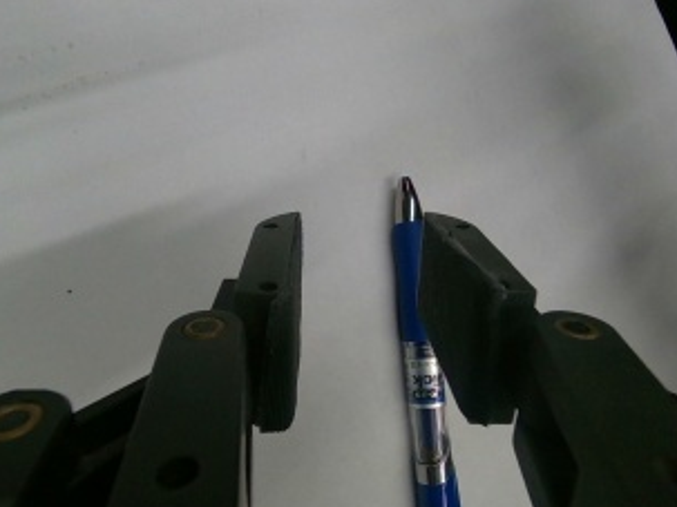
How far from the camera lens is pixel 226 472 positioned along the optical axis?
0.05m

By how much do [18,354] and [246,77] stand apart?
0.312 feet

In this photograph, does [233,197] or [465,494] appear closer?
[233,197]

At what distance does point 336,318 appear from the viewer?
0.491 feet

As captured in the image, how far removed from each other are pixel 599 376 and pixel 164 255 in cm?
10.0

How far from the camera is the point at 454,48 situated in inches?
7.85

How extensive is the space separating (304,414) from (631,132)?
248mm

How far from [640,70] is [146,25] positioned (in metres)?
0.29

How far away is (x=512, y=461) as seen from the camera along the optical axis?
182mm

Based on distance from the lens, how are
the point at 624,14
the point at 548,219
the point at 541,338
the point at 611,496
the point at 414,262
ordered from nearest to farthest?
the point at 611,496 < the point at 541,338 < the point at 414,262 < the point at 548,219 < the point at 624,14

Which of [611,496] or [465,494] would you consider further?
[465,494]

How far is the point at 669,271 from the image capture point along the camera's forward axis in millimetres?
273

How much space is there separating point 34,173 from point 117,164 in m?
0.02

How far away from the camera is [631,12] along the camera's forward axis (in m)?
0.29

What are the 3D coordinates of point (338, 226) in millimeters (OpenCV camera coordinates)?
(0, -9, 155)

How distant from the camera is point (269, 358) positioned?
7.6cm

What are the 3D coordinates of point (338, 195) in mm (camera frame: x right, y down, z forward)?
(0, -19, 157)

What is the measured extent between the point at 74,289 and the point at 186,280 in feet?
0.09

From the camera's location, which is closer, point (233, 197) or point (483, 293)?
point (483, 293)

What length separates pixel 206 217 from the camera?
0.13 meters

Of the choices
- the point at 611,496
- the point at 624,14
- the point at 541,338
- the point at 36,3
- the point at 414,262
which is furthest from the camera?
the point at 624,14

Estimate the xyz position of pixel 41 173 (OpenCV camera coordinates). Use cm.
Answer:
(-6.9, -1.9, 11.0)

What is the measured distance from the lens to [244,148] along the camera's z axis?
0.14 meters
